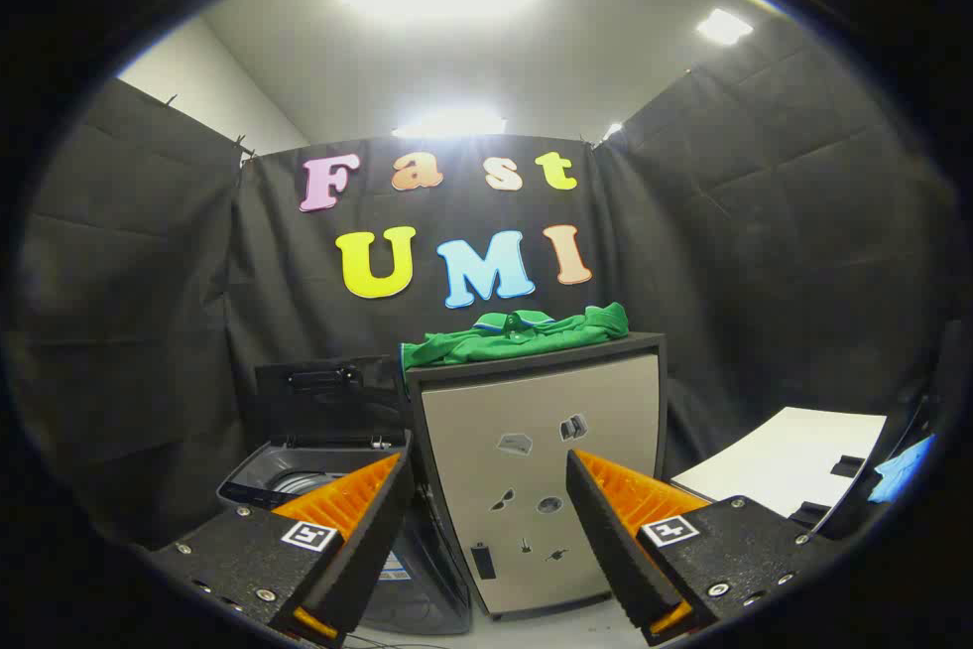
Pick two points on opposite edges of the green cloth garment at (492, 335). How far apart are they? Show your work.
Real span ≈ 37.4 cm
Endpoints: (401, 349), (626, 317)
Apparent span = √((626 − 401)² + (349 − 317)²) = 227 px
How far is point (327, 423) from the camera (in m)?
0.678
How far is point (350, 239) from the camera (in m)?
1.211
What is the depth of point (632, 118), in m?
1.146
